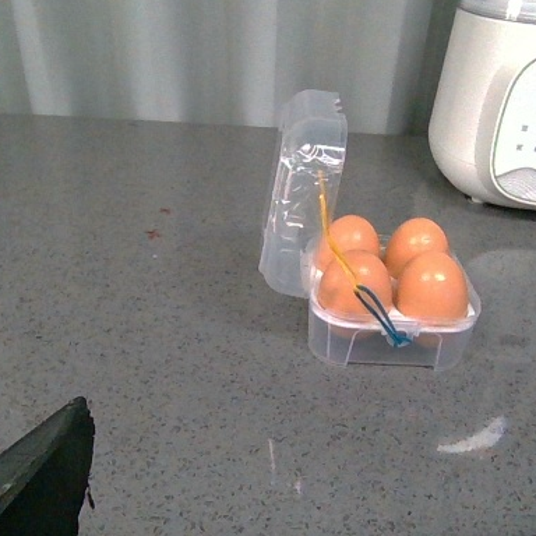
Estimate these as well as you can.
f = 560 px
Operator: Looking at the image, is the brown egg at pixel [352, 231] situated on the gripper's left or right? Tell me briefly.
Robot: In this image, the brown egg at pixel [352, 231] sits on the gripper's right.
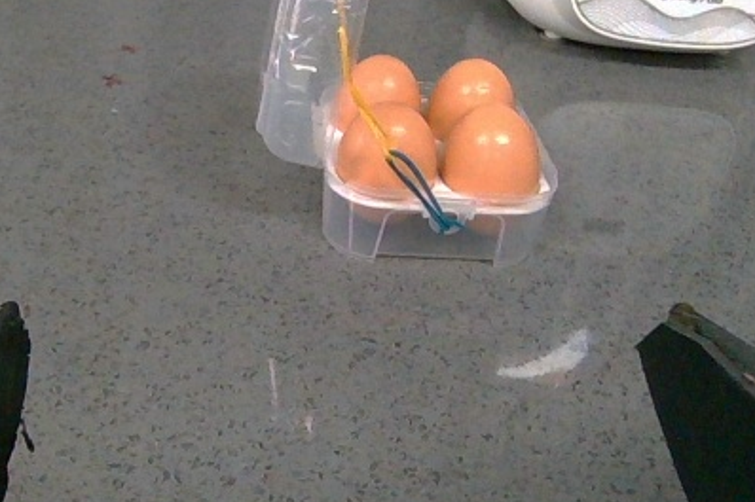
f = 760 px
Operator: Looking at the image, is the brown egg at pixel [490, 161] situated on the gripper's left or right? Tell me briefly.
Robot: In this image, the brown egg at pixel [490, 161] sits on the gripper's right.
